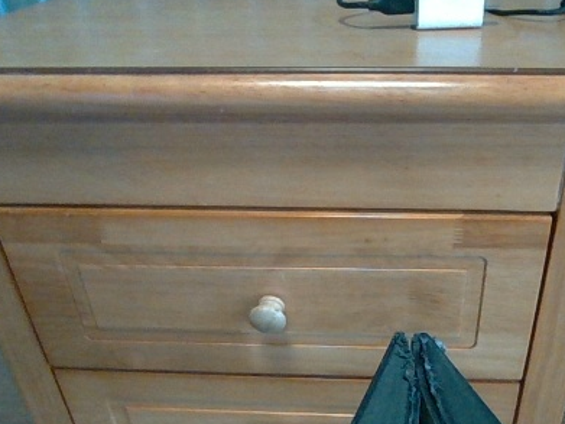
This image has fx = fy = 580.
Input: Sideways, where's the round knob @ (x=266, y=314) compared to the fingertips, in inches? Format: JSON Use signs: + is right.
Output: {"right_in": -2.6}
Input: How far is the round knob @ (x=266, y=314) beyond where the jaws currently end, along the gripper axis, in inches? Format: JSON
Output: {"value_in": 9.0}
